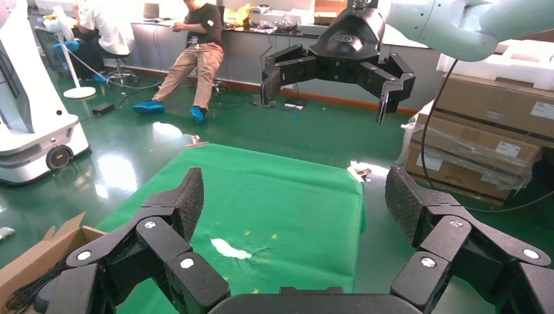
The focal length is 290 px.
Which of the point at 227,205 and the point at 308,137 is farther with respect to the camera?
the point at 308,137

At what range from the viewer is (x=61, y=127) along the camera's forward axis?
1.91 m

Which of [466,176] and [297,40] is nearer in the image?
[466,176]

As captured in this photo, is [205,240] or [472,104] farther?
[472,104]

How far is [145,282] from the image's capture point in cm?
54.2

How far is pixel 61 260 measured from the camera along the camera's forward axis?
0.59 meters

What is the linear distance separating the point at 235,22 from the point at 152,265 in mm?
3415

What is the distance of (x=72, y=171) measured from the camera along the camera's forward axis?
2048mm

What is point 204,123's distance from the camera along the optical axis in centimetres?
276.5

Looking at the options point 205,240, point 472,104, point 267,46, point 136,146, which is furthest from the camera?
point 267,46

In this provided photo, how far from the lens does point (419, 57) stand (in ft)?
8.66

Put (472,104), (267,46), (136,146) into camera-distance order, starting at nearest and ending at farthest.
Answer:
(472,104) → (136,146) → (267,46)

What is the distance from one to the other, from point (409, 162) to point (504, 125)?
0.57 m

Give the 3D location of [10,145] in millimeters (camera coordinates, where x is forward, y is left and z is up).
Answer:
(1705, 1619, 90)

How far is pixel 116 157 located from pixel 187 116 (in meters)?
0.85

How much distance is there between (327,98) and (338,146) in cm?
105.1

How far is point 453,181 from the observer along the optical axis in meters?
1.91

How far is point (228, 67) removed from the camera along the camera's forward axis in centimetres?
346.3

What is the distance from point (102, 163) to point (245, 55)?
1.94 metres

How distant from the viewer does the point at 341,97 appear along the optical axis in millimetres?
3246

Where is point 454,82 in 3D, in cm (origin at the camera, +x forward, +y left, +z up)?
(166.7, -104.4, 45.9)

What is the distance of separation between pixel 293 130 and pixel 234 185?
192.8 centimetres

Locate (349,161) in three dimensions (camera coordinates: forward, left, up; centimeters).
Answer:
(226.4, -57.3, -1.1)
